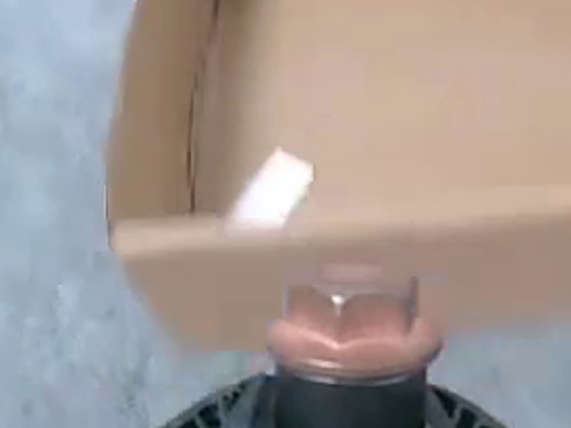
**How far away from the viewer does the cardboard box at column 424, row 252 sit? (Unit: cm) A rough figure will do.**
I'd estimate 26 cm.

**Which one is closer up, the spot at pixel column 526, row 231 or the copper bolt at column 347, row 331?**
The closer one is the copper bolt at column 347, row 331.

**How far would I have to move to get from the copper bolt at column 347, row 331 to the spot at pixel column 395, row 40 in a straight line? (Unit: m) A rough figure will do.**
Looks like 0.30 m.

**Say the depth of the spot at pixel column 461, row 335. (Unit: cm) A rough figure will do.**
That's 31 cm.

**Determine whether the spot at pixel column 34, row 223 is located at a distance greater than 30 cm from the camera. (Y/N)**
Y

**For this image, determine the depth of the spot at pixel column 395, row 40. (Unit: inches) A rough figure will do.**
About 16 in from the camera.

